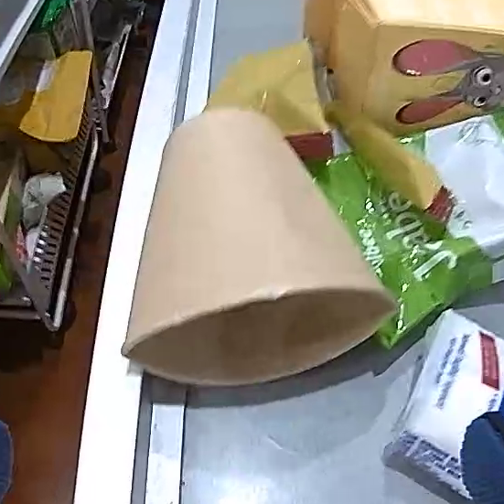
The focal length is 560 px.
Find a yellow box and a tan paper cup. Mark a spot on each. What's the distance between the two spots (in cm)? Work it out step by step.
Yellow box: pixel (423, 42), depth ≈ 21.5 cm
Tan paper cup: pixel (256, 286), depth ≈ 15.8 cm
Difference in the image plane ≈ 12.6 cm
Depth difference = 21.5 - 15.8 = 5.7 cm
Distance = √(difference in the image plane² + depth difference²) = √(12.6² + 5.7²) = 13.8 cm
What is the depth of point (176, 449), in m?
0.186
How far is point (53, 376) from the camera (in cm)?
95.9
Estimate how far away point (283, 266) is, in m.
0.162
